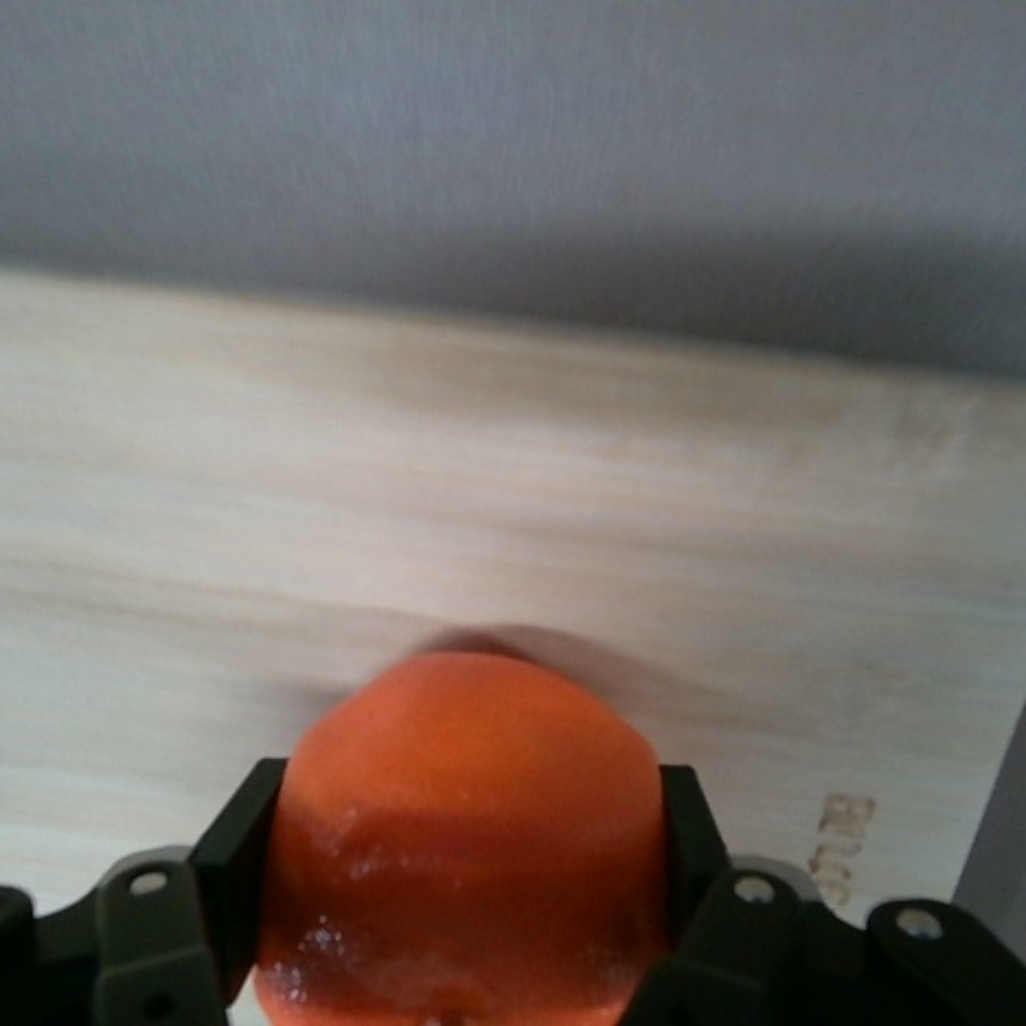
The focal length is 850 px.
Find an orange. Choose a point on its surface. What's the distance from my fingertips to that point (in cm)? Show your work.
Where the fingertips would meet: pixel (475, 830), depth ≈ 16.4 cm
Orange: pixel (465, 871), depth ≈ 12.0 cm
Ahead = object depth - fingertip depth = 12.0 - 16.4 = -4.4 cm
Right of the fingertips ≈ 0.1 cm
Down from the fingertips ≈ -1.1 cm
Distance = √(ahead² + right² + down²) = √((-4.4)² + 0.1² + (-1.1)²) = 4.5 cm
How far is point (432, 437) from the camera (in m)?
0.155
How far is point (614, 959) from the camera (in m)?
0.124
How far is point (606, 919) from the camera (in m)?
0.124
